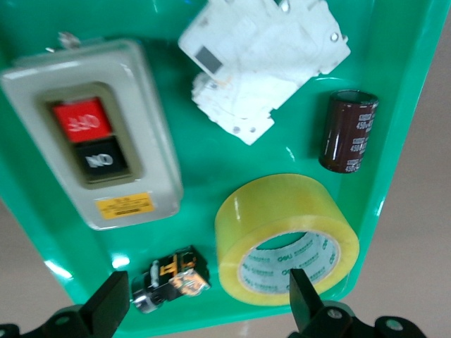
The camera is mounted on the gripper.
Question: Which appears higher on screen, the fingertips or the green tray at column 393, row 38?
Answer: the green tray at column 393, row 38

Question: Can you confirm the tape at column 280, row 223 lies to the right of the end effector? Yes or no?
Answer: yes

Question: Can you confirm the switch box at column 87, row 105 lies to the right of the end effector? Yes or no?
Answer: no

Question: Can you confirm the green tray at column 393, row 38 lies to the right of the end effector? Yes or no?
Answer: yes

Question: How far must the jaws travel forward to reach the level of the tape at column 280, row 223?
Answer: roughly 2.3cm

